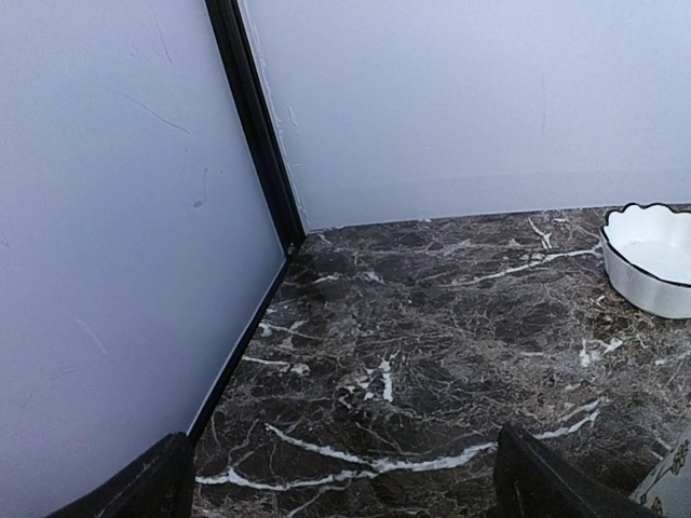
Input: Report the depth value at the spot at column 443, row 109. Give it in cm.
Output: 40.4 centimeters.
Input: Report the depth value at the spot at column 310, row 202. Give it in cm.
Output: 51.7 centimeters.
Input: Report the depth value at the spot at column 107, row 494. Give it in cm.
Output: 5.7 centimeters.
Input: Report the depth value at the spot at column 72, row 500. Give it in cm.
Output: 16.7 centimeters.
Input: Report the depth value at the spot at column 391, row 389. Give it in cm.
Output: 24.9 centimeters.
Input: Report the depth value at the spot at column 501, row 458. Give it in cm.
Output: 8.6 centimeters.
Input: how far away is the spot at column 347, row 335 from the camera in this shot
Give it in cm.
Output: 30.9 centimeters.
Input: How long would a straight line from the spot at column 72, row 500 to the spot at column 501, row 458 be? Give it in cm.
Output: 26.0 centimeters.
